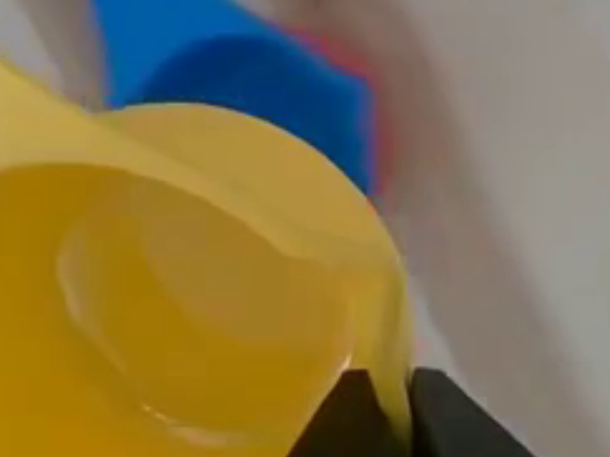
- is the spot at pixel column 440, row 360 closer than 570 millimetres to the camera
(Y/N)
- Y.
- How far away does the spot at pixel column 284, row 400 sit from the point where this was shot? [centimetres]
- Somewhere near 13.9 centimetres.
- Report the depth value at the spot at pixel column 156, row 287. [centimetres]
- 13.9 centimetres, roughly.
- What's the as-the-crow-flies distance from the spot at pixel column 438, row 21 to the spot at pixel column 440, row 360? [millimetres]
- Looks like 120 millimetres.
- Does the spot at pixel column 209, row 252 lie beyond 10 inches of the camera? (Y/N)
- N.
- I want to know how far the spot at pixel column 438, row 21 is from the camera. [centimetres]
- I'd say 27.3 centimetres.
